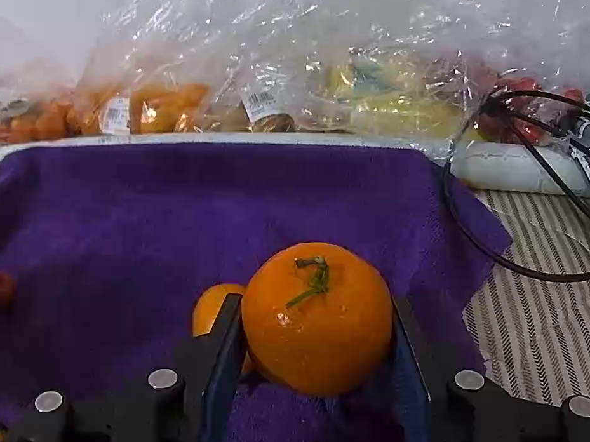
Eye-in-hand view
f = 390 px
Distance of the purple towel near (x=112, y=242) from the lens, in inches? The purple towel near (x=112, y=242) sits about 9.1 inches away.
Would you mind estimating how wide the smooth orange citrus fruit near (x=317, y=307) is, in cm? Around 4.0 centimeters, I'd say.
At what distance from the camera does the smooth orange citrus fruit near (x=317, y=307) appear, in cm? Approximately 9.5 centimeters.
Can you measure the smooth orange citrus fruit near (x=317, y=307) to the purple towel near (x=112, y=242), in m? approx 0.190 meters
